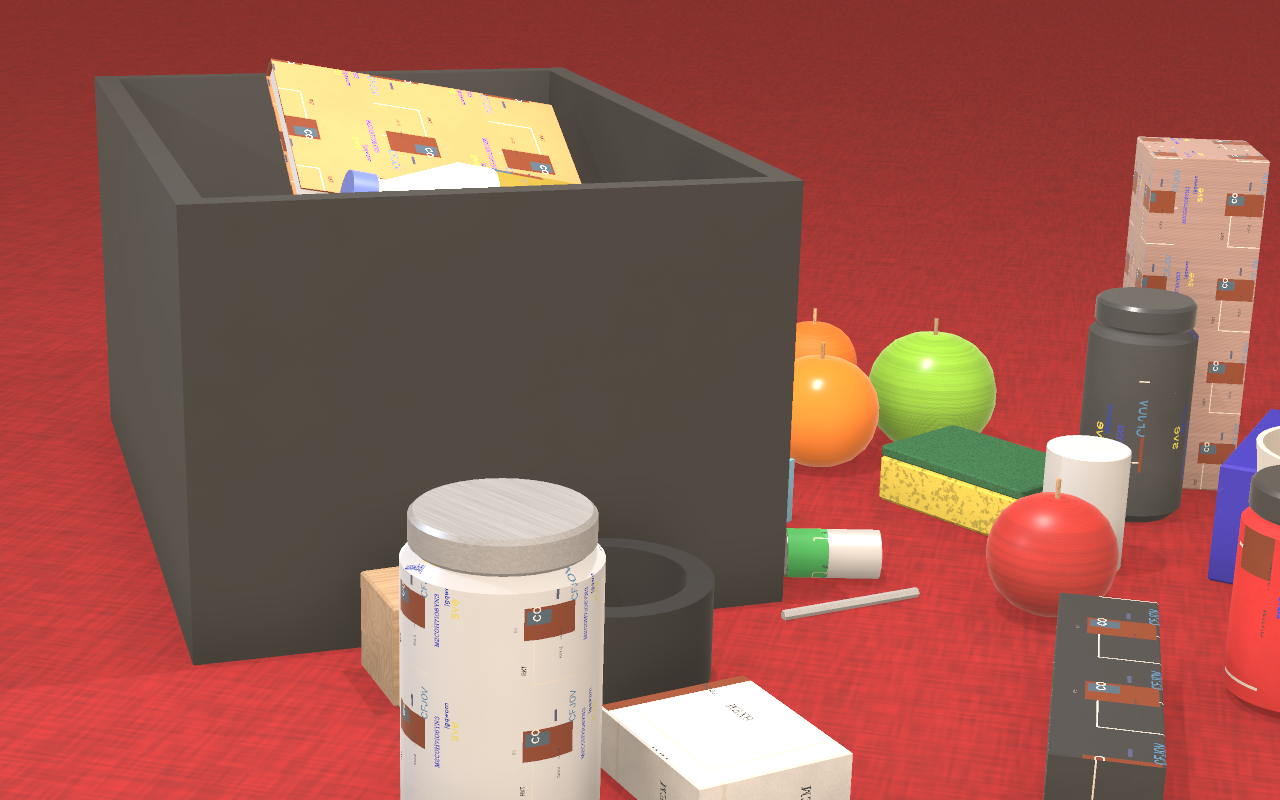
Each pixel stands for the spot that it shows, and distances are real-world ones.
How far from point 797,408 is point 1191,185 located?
0.866 feet

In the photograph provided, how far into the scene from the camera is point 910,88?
2.875 metres

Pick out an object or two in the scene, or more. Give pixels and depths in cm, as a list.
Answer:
- jar (1143, 390): 117.5 cm
- box (1206, 264): 122.3 cm

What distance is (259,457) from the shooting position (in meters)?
0.959

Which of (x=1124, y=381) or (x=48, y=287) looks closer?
(x=1124, y=381)

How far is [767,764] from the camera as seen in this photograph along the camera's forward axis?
83.3cm

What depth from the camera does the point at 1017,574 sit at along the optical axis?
3.411 ft

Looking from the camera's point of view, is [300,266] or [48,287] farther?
[48,287]

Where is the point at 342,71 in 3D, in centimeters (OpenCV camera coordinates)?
(-17.6, -19.5, 123.4)

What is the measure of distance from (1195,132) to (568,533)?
1962 mm

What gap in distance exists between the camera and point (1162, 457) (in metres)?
1.188

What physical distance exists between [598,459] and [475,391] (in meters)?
0.073

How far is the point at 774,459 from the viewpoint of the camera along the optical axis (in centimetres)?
104.8

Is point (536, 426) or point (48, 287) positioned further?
point (48, 287)

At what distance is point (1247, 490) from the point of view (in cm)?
109.6

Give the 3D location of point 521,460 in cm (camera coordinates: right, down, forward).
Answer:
(-5.7, 2.9, 100.3)

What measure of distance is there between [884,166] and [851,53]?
3.206 feet

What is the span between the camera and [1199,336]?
48.63 inches
